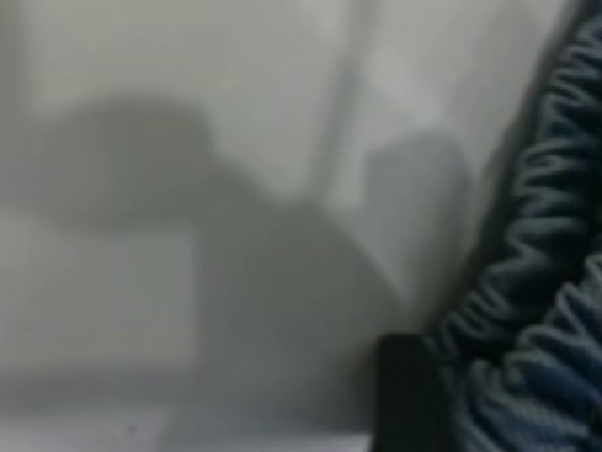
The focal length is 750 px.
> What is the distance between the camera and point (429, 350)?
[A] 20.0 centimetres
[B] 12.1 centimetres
B
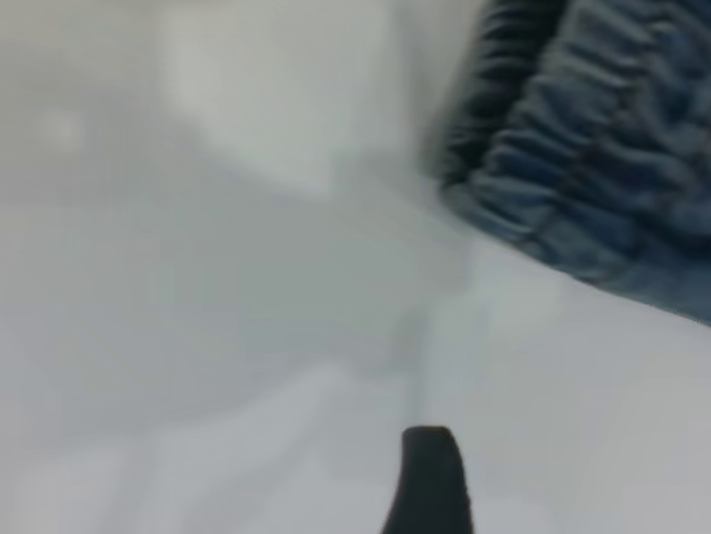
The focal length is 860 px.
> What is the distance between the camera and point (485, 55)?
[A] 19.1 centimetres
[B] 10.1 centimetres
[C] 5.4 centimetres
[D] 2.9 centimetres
A
